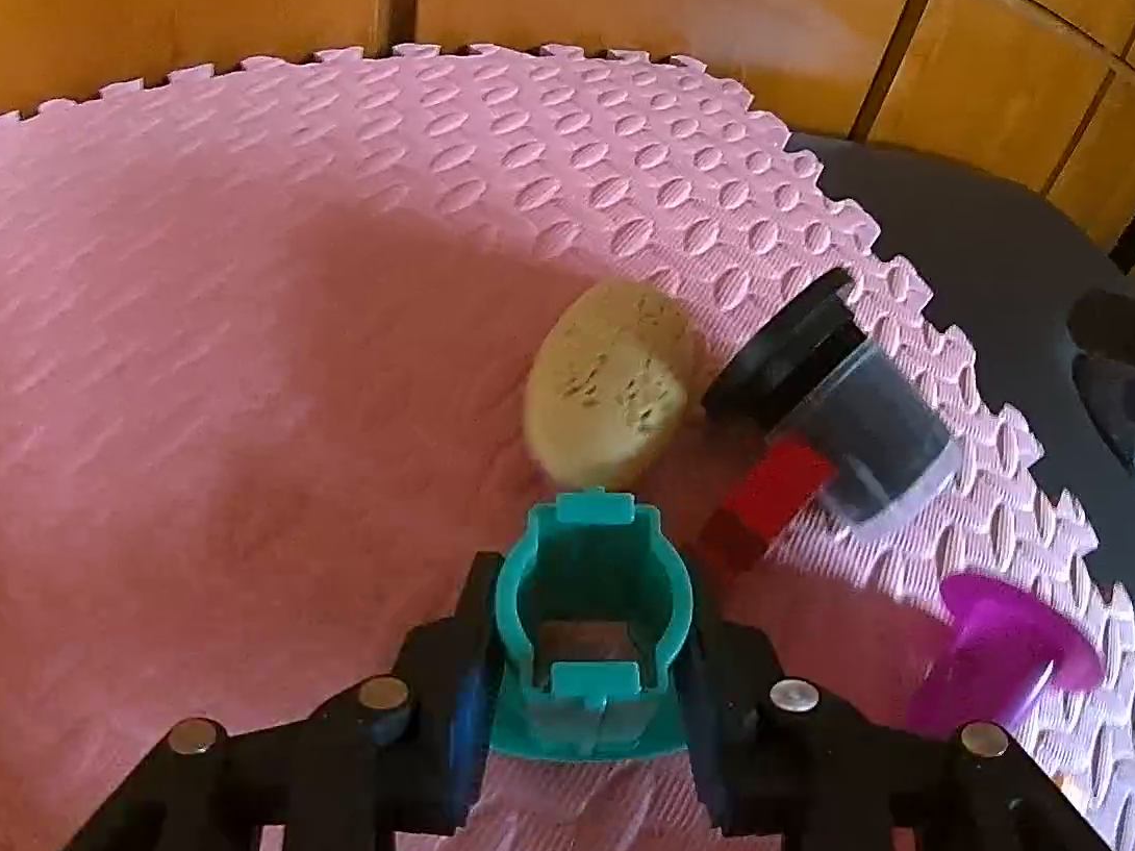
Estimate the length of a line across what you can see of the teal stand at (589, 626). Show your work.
Physical size: about 2.8 cm
Endpoints: (497, 624), (688, 629)
Size in pixels = sqrt((688 - 497)^2 + (629 - 624)^2) = 191 px
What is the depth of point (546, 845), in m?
0.114
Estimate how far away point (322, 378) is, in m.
0.177
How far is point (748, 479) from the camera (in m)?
0.146
